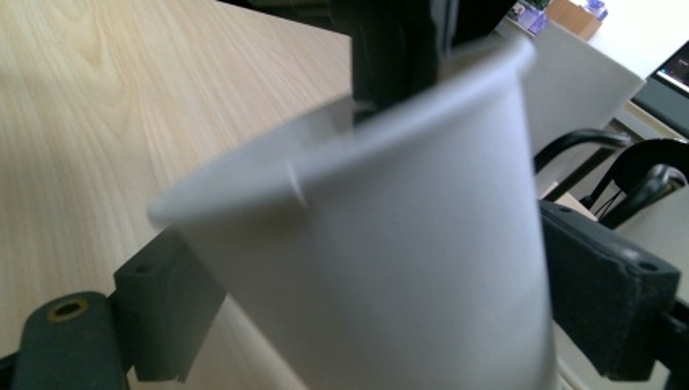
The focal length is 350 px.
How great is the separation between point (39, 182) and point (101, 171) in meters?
0.025

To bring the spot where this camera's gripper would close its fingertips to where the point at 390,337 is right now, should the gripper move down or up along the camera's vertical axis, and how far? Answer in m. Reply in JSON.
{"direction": "down", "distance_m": 0.019}

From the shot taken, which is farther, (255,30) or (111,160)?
(255,30)

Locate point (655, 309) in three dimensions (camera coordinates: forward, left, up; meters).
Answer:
(0.062, -0.055, -0.020)

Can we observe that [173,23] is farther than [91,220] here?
Yes

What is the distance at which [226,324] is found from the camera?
0.152 meters

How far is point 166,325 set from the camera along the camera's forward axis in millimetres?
64

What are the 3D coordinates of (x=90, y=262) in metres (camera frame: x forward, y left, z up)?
(0.143, 0.103, -0.027)

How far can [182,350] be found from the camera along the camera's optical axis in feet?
0.224

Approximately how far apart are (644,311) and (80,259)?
0.587 feet

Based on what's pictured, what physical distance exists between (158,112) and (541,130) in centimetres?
22.2

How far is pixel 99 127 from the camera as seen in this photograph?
19.4 cm

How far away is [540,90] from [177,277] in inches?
6.82

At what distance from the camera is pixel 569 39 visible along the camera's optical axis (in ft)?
0.520

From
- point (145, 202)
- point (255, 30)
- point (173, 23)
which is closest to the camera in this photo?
point (145, 202)

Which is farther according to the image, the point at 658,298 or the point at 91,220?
the point at 91,220

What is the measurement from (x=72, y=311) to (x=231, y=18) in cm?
39.0

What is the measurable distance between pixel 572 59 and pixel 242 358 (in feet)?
0.637

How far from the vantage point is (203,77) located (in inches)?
10.93

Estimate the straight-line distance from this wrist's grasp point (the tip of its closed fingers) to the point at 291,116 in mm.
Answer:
205

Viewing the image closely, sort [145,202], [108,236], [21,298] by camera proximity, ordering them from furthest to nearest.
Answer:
1. [145,202]
2. [108,236]
3. [21,298]

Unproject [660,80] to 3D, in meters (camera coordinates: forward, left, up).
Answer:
(1.507, -1.366, 0.496)

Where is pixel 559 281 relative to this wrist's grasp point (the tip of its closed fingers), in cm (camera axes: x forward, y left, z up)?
(-3.5, -3.9, -1.1)

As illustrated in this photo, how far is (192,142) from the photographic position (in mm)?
220

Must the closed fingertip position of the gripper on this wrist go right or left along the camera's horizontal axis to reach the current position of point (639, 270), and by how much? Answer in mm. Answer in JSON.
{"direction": "right", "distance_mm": 43}

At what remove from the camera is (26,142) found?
0.168m

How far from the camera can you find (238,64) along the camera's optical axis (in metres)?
0.317
